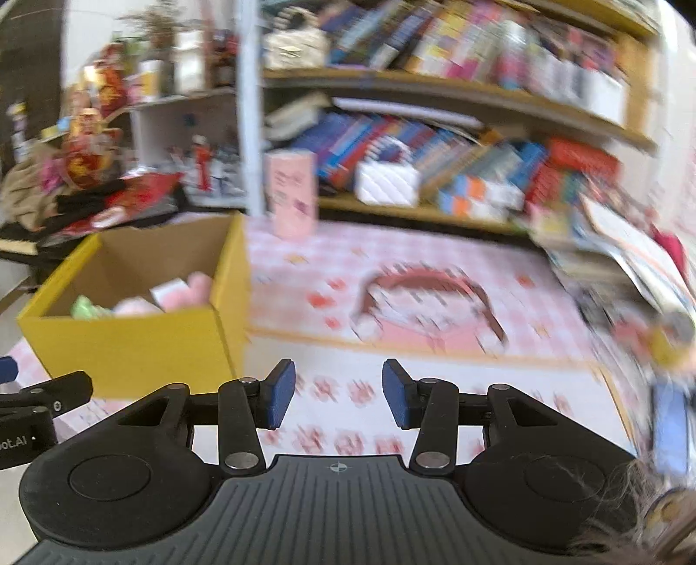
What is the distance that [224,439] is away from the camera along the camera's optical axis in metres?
0.063

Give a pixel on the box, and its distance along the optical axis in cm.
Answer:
(131, 343), 24.0 cm

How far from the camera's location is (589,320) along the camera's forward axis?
1.343ft

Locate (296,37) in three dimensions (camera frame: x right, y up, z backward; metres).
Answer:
(-0.081, 0.498, -0.496)

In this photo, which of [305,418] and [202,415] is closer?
[202,415]

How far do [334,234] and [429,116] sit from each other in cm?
32.6

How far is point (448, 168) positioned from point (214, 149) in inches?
26.78

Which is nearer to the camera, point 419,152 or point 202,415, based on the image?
point 202,415

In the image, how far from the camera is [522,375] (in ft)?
1.086

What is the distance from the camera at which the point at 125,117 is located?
70.4 centimetres

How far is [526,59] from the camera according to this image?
449mm

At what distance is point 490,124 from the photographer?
0.615 meters

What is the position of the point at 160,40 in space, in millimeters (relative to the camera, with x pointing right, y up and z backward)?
(-555, 781, -674)

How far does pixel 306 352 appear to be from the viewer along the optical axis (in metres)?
0.366

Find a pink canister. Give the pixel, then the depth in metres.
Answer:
(292, 196), 0.565 metres

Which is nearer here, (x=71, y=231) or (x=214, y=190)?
(x=71, y=231)

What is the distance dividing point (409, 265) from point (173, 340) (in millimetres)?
401

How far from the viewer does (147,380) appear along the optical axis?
0.268 m

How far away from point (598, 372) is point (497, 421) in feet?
1.338
